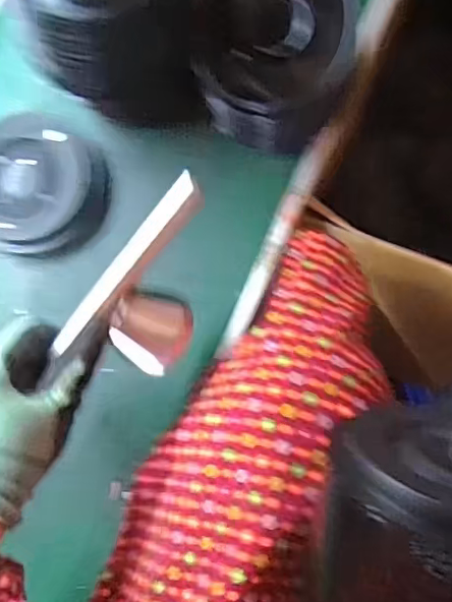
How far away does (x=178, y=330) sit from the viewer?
41.5cm

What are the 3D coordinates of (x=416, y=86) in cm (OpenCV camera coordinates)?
(22.7, -25.4, 69.9)

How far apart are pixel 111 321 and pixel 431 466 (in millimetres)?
216

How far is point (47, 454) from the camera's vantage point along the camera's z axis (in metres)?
0.379

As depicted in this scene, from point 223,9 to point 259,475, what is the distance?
12.92 inches

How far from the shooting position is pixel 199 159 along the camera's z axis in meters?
0.532

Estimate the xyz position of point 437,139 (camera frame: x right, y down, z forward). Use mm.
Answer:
(260, -198, 719)

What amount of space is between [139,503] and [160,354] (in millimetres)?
117

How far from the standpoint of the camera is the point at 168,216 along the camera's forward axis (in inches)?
15.39

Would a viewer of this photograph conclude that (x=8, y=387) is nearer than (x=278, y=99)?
Yes

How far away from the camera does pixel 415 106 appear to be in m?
0.710

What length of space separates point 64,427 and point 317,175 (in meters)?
0.288

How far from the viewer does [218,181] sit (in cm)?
52.9

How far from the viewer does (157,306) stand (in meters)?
0.410

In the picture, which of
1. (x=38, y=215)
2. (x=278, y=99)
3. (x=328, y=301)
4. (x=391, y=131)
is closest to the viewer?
(x=328, y=301)

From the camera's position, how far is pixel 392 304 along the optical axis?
573 mm

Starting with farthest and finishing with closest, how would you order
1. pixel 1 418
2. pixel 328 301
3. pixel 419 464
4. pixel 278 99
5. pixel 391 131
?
pixel 391 131 → pixel 278 99 → pixel 328 301 → pixel 1 418 → pixel 419 464

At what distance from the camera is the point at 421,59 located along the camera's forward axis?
2.239ft

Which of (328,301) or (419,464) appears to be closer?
(419,464)

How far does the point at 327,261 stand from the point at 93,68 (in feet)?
0.751

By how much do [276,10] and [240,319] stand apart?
23.5cm

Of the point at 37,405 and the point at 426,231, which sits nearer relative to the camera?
the point at 37,405

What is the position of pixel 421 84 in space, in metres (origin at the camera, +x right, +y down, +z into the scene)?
(0.232, -0.255, 0.696)
